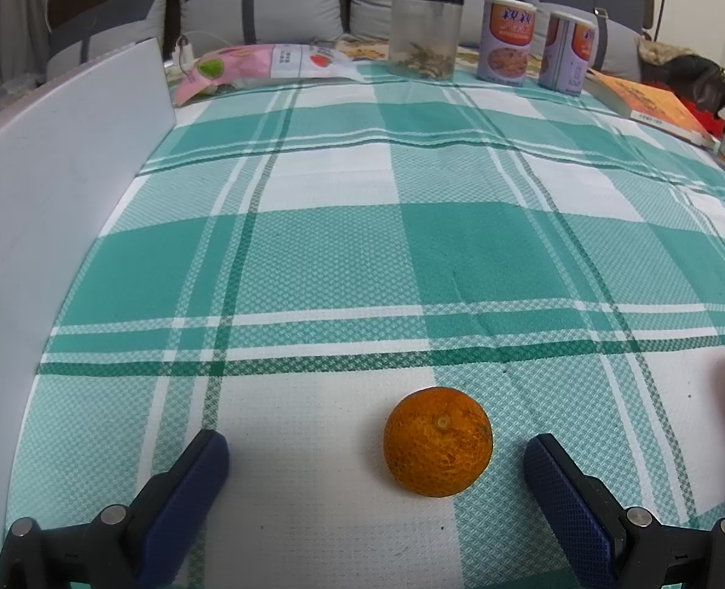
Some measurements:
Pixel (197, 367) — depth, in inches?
5.1 inches
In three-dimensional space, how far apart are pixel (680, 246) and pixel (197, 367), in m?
0.288 metres
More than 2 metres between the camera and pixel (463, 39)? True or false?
false
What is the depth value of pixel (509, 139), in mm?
265 millimetres
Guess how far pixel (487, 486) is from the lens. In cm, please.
9.8 centimetres
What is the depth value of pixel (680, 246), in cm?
18.3 centimetres
